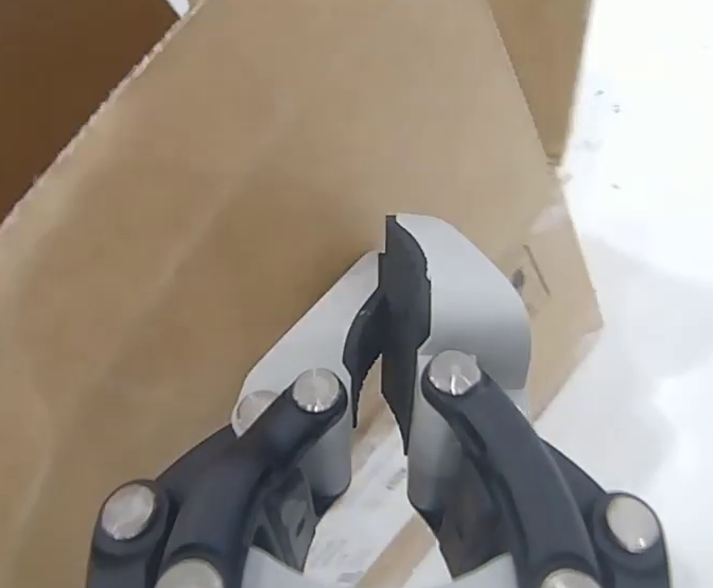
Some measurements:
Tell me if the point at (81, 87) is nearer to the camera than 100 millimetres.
no
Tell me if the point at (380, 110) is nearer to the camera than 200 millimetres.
yes
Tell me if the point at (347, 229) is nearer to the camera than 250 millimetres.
yes
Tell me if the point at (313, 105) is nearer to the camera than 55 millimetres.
no
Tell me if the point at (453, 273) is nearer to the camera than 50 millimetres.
no
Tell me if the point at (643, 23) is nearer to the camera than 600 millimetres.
yes
